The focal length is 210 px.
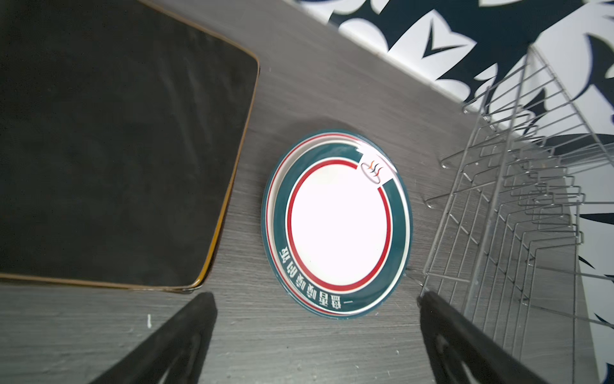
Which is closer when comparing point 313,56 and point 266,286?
point 266,286

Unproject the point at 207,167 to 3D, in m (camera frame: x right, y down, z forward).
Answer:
(-0.090, -0.013, 0.180)

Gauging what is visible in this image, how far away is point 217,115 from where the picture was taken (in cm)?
19.1

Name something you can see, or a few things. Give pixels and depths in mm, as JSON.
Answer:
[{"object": "round plate", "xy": [337, 226], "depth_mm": 264}]

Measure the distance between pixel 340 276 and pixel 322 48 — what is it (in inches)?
11.41

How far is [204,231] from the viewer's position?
166mm

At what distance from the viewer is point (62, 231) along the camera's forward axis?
136 mm

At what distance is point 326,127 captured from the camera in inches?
11.42

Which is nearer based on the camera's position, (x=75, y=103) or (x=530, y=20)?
(x=75, y=103)

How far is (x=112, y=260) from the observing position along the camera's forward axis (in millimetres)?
142

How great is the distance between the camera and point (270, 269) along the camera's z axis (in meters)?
0.228

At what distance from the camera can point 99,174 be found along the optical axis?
0.151m

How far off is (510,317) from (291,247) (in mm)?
426

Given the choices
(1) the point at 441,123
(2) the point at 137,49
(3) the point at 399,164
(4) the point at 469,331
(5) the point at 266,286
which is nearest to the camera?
(4) the point at 469,331

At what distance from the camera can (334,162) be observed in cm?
26.7

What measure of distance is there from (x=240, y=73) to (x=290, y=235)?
15.8 centimetres

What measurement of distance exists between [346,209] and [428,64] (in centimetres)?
32.6

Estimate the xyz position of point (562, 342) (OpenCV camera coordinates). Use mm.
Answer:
(501, 301, 432)
